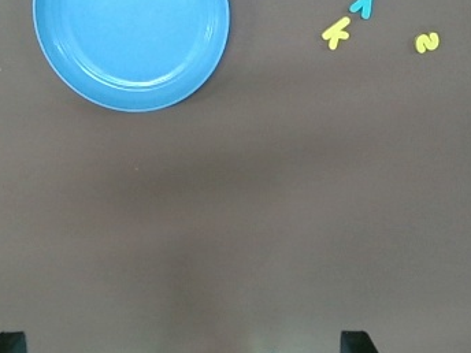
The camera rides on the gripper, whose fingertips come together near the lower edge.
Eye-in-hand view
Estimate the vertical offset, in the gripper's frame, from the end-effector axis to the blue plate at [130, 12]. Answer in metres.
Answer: The gripper should go 0.163 m up.
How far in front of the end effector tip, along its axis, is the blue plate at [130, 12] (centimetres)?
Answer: Approximately 40.4 cm.
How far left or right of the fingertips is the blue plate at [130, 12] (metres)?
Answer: Maybe 0.083 m to the left.
